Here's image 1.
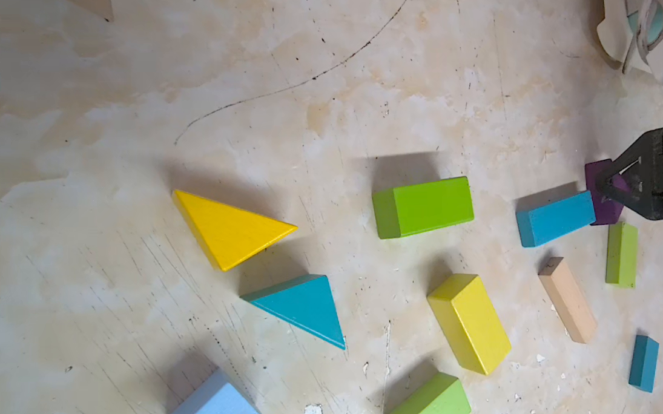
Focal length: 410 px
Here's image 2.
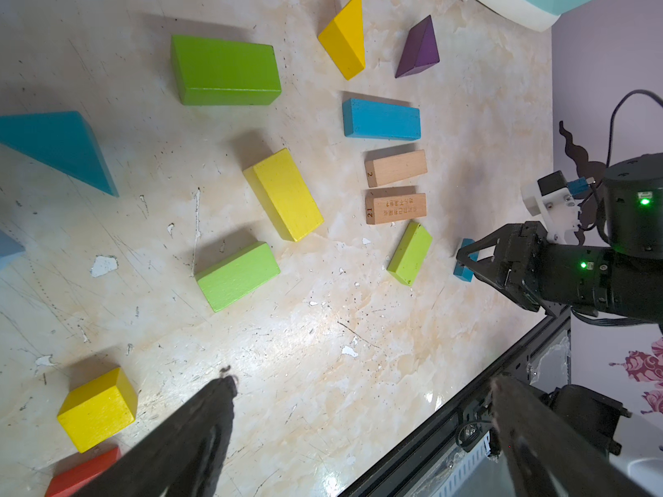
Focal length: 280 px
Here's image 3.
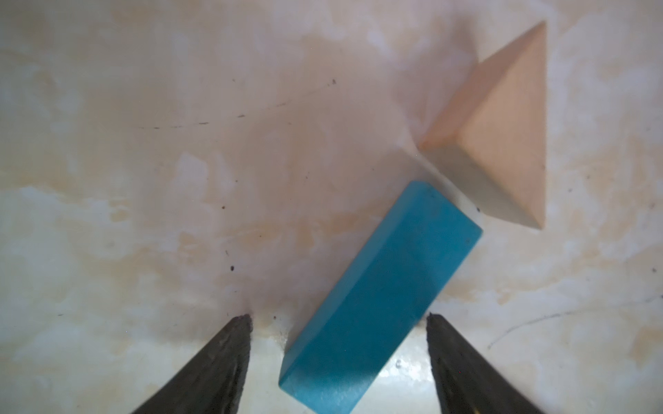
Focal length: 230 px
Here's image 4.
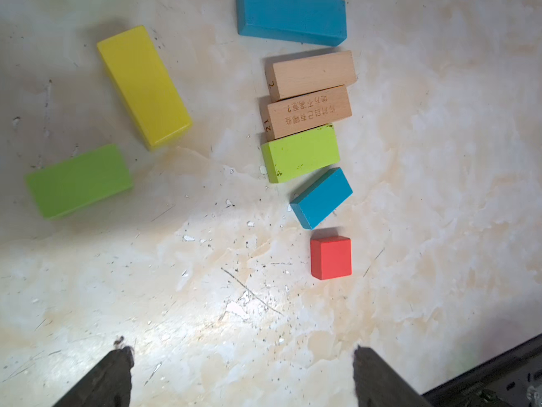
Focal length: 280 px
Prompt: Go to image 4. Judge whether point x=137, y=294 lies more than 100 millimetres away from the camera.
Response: yes

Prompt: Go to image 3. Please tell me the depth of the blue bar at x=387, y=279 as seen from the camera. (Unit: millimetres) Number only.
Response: 83

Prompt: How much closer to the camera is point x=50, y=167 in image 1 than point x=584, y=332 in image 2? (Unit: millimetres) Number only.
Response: 359

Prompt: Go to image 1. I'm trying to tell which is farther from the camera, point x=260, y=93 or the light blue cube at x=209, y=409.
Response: point x=260, y=93

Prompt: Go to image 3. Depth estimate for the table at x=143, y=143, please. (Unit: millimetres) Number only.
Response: 86

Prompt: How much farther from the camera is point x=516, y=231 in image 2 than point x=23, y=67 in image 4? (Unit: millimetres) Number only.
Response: 129

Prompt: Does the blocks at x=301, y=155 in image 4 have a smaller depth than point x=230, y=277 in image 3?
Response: no

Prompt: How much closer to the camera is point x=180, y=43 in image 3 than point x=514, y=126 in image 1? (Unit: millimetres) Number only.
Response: 244

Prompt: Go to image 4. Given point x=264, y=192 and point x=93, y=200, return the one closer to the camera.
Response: point x=93, y=200

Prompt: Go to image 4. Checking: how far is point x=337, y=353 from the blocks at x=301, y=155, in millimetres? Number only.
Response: 171

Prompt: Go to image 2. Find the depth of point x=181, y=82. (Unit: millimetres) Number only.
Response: 175

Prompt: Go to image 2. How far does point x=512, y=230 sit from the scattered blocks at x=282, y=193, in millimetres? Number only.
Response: 245

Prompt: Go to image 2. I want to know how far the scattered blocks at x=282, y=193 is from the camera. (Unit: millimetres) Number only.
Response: 203

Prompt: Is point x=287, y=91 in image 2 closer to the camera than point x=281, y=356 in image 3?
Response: no

